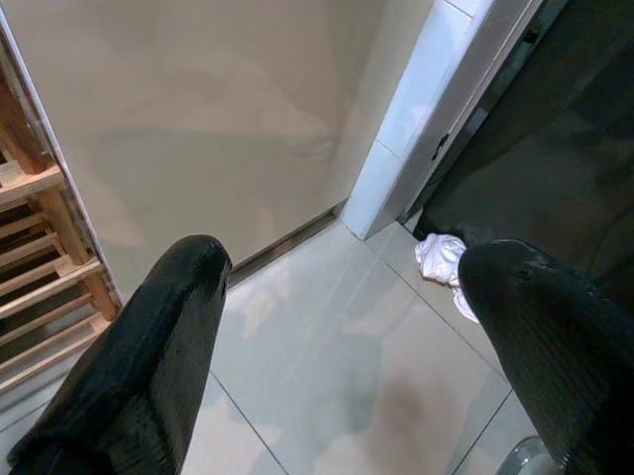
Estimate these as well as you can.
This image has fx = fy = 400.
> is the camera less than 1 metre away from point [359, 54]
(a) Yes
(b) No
(a)
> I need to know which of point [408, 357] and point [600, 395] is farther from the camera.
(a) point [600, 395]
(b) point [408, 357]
(b)
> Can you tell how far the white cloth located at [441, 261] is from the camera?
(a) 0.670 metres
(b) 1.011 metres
(b)
